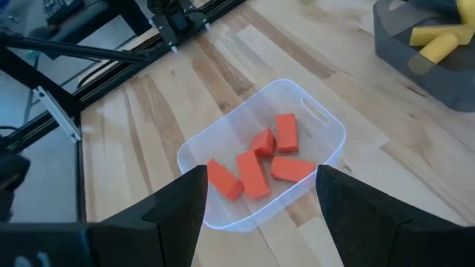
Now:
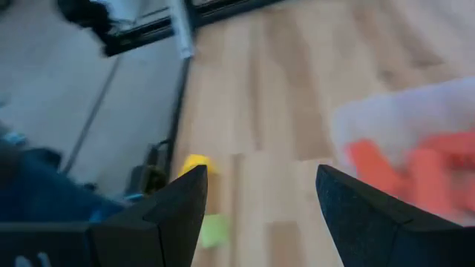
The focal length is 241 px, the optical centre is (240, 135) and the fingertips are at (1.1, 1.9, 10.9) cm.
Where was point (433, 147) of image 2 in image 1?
[248, 151]
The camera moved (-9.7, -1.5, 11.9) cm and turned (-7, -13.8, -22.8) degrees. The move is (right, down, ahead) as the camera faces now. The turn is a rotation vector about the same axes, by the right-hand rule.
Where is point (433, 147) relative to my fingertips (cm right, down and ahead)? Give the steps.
Match in image 1: (248, 151)
Lens distortion: small
Corrected for the turn = (248, 151) rotated by (7, 13.8, 22.8) degrees = (305, 136)
Parallax in x = 305 − 433 = -128 px
Pixels from centre = 305 − 240 = 65 px
Depth = (focal length × move right − pixels from centre × move ahead) ÷ parallax = (241 × (-9.7) − 65 × 11.9) ÷ (-128) = (-2337.7 − 773.5) ÷ (-128) = -3111.2 ÷ (-128) = 24.3 cm
Right of the camera ≈ 19.7 cm
Down from the camera ≈ 1.3 cm
From the fingertips = (right, down, depth) − fingertips = (19.7, 1.3, 24.3) − (1.1, 1.9, 10.9) = (18.6, -0.6, 13.4) cm
Between the fingers? no
